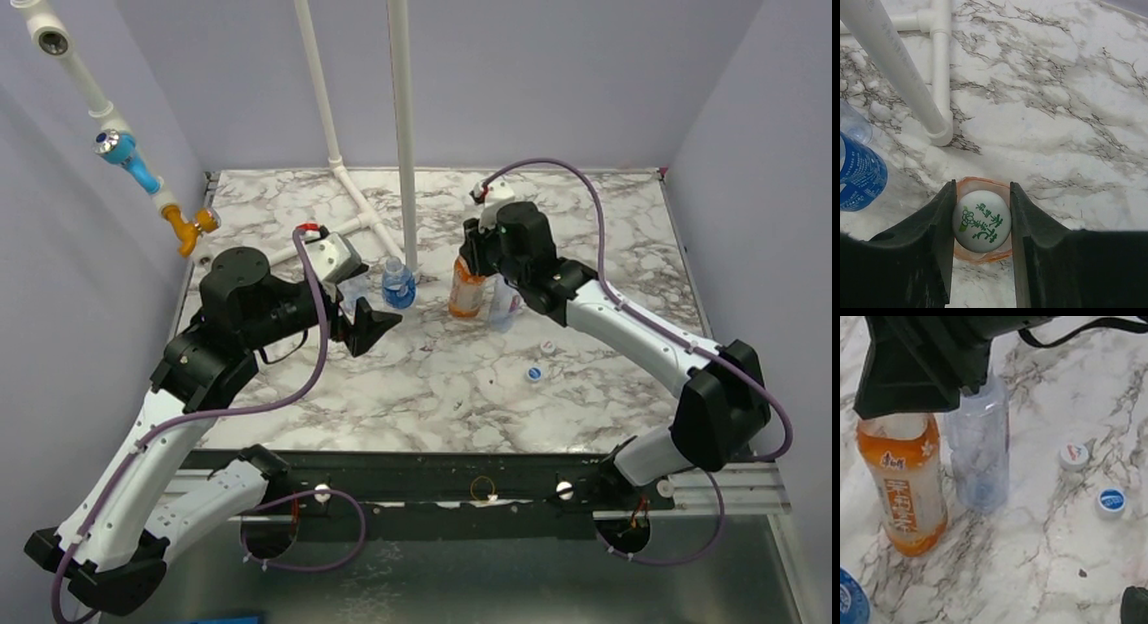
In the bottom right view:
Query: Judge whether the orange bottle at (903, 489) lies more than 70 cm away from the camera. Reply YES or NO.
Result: NO
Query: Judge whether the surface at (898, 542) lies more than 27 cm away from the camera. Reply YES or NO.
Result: YES
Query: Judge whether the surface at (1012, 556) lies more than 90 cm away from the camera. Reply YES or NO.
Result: NO
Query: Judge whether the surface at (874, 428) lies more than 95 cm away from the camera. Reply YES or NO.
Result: NO
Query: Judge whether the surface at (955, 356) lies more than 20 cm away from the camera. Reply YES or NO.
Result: YES
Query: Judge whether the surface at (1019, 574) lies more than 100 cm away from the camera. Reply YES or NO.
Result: NO
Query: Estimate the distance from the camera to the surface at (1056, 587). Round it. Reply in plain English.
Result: The z-distance from the camera to the surface at (1056, 587) is 51 cm.
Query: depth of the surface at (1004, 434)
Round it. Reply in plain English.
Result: In camera coordinates, the surface at (1004, 434) has a depth of 48 cm.
